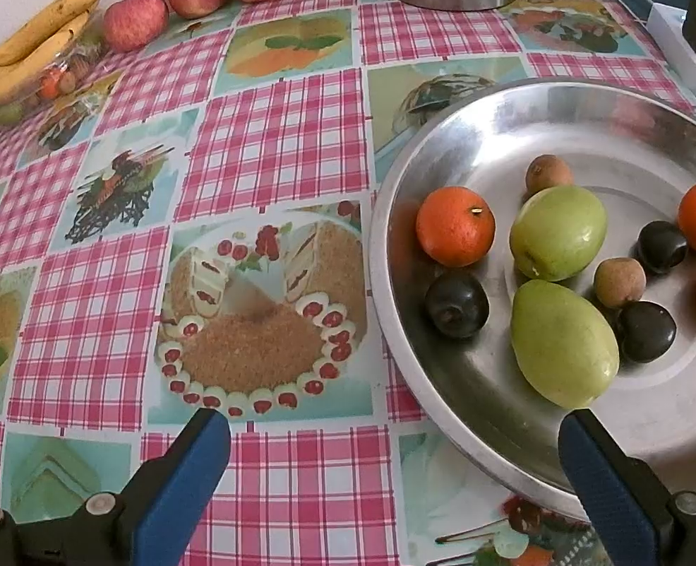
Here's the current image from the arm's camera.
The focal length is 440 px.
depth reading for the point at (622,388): 15.8 cm
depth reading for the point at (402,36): 30.9 cm
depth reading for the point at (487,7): 32.1 cm
